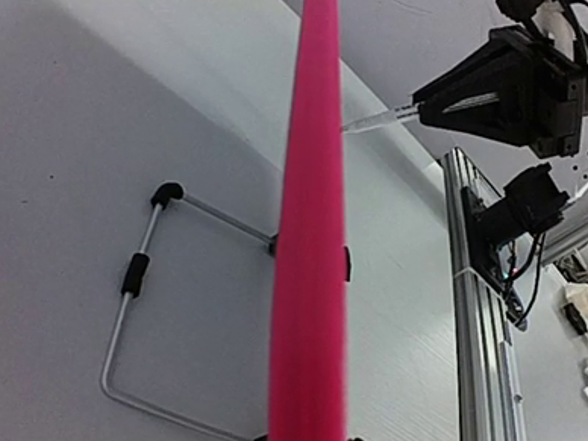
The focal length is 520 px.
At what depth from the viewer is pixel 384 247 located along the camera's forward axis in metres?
0.533

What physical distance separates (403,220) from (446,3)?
362mm

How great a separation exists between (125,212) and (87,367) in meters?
0.107

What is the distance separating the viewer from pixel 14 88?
0.293 meters

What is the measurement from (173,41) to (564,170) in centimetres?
51.8

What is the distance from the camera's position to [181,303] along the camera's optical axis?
30.8 centimetres

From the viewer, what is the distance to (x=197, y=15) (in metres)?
0.512

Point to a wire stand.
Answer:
(135, 272)

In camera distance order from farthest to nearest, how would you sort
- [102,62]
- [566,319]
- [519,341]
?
[566,319], [519,341], [102,62]

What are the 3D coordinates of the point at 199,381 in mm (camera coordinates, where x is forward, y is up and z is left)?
(287, -93, 55)

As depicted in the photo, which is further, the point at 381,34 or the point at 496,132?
the point at 381,34

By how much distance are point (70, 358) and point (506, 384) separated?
1.571ft

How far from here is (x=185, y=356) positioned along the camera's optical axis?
0.289 meters

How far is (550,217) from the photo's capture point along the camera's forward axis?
0.638 metres

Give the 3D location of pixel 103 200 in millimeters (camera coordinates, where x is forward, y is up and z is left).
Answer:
(306, 11, 118)

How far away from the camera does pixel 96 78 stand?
0.355 m

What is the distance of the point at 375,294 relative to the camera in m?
0.471
